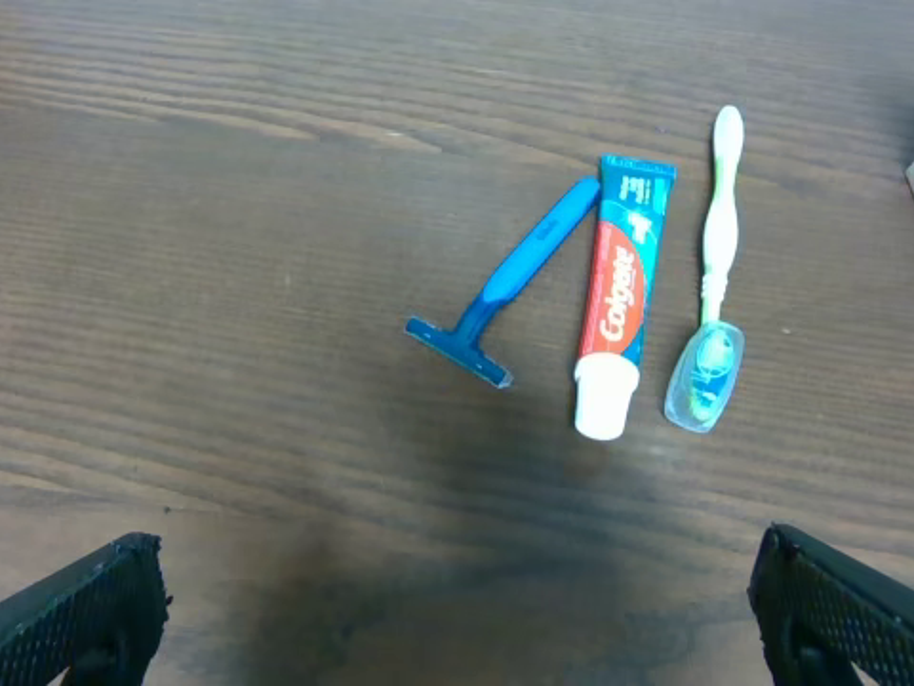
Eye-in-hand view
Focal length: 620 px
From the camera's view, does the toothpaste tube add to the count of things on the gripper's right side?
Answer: yes
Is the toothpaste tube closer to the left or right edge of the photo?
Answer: right
